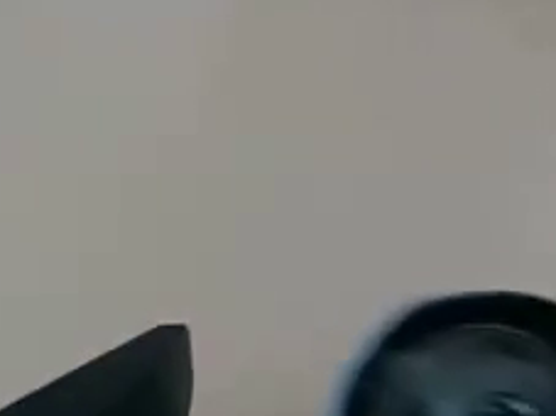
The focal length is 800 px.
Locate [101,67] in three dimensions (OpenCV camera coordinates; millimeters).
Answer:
(-71, -57, 334)

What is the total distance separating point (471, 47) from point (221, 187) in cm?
12.8

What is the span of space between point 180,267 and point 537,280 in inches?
5.37

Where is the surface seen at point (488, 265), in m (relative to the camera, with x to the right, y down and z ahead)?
(0.082, 0.022, 0.300)

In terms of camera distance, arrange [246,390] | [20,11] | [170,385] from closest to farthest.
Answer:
[170,385] < [246,390] < [20,11]

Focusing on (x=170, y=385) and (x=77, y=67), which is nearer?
(x=170, y=385)

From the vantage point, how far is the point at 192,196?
31.0 centimetres

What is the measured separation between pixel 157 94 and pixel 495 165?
141 mm

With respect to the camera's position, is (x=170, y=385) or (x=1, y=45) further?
(x=1, y=45)

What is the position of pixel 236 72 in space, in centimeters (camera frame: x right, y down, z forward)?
(-1.7, -5.7, 33.5)

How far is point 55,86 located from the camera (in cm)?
32.9

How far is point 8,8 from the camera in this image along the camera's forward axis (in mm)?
345

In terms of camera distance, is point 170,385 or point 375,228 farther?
point 375,228

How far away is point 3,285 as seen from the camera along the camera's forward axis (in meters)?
0.293

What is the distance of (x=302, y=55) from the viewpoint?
1.114 feet

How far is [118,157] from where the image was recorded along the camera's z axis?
316mm

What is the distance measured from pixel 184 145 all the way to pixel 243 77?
40mm

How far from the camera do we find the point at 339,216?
0.308 m

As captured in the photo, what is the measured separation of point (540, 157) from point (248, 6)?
0.142 metres

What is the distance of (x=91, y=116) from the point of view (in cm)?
32.4

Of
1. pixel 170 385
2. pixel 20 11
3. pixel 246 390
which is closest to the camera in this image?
pixel 170 385

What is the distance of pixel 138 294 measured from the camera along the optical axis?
0.292m

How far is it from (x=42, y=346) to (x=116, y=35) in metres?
0.134
